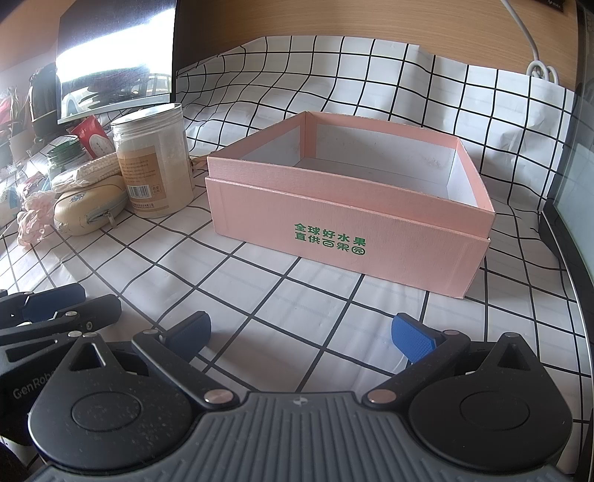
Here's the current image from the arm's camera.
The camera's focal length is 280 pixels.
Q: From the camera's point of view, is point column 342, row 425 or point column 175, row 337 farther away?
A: Point column 175, row 337
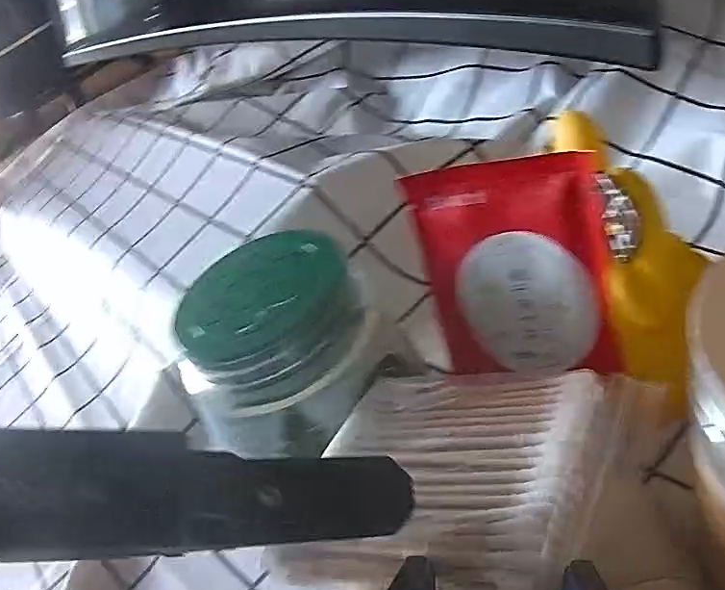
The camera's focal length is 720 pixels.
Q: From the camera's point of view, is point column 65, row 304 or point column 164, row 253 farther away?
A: Point column 65, row 304
